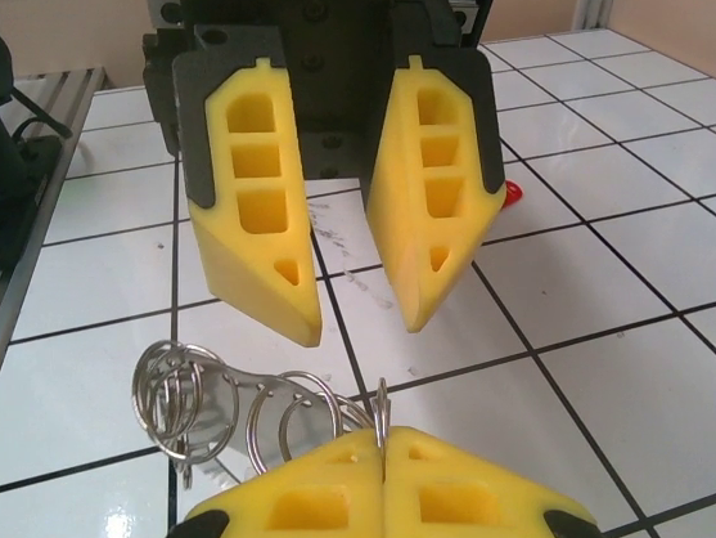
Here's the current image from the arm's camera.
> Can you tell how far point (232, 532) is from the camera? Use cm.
6.1 cm
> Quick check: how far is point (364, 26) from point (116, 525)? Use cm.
22.9 cm
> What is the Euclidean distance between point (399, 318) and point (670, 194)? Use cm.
26.0 cm
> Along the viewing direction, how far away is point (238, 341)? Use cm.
30.6 cm
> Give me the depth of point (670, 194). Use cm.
40.1 cm
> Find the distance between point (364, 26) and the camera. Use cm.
13.8 cm
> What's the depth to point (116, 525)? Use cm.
22.8 cm
